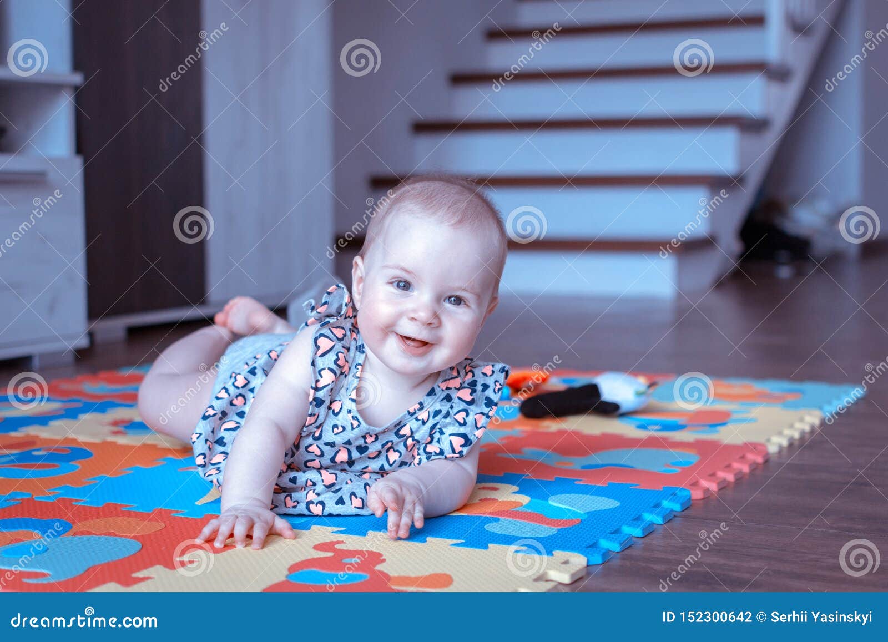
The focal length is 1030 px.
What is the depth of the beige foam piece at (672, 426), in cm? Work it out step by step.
Endpoints: (549, 421), (796, 440)
True size ≈ 33.0 cm
Size in pixels = sqrt((796 - 549)^2 + (440 - 421)^2) = 248 px
Distance from the camera = focal length * true size / size in pixels = 1030 * 33.0 / 248 = 137.1 cm
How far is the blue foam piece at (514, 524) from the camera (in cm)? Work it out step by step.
Endpoints: (291, 519), (689, 494)
True size ≈ 36.3 cm
Size in pixels = sqrt((689 - 291)^2 + (519 - 494)^2) = 399 px
Distance from the camera = focal length * true size / size in pixels = 1030 * 36.3 / 399 = 93.7 cm
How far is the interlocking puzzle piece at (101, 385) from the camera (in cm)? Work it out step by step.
Endpoints: (47, 383), (138, 390)
True size ≈ 14.5 cm
Size in pixels = sqrt((138 - 47)^2 + (390 - 383)^2) = 91 px
Distance from the camera = focal length * true size / size in pixels = 1030 * 14.5 / 91 = 164.1 cm
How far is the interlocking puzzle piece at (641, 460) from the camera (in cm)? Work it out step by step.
Endpoints: (483, 445), (756, 465)
True size ≈ 31.8 cm
Size in pixels = sqrt((756 - 483)^2 + (465 - 445)^2) = 274 px
Distance from the camera = focal length * true size / size in pixels = 1030 * 31.8 / 274 = 119.5 cm
